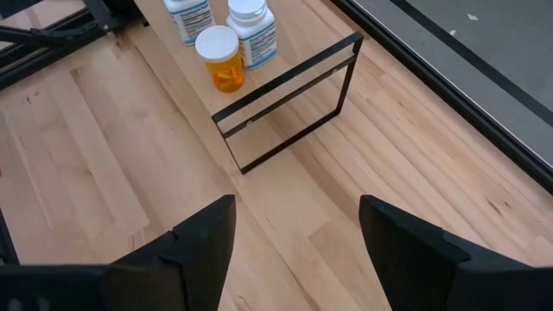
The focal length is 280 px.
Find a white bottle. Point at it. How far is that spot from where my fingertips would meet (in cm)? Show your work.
Where the fingertips would meet: at (301, 205), depth ≈ 10.9 cm
White bottle: at (251, 20), depth ≈ 29.2 cm
Ahead = object depth − fingertip depth = 29.2 − 10.9 = 18.3 cm
Right of the fingertips ≈ -3.5 cm
Down from the fingertips ≈ -16.1 cm
Distance = √(ahead² + right² + down²) = √(18.3² + (-3.5)² + (-16.1)²) = 24.6 cm
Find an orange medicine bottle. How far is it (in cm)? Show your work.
Position in the image: (218, 44)
Edges: (208, 27), (240, 86)
Span in the image = √((240 − 208)² + (86 − 27)²) = 67 px
True span ≈ 7.4 cm
Depth = focal length × true span ÷ span in the image = 280 × 7.4 ÷ 67 = 30.9 cm
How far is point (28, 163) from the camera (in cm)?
49.2
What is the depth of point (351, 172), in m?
0.458
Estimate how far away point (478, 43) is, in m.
1.543
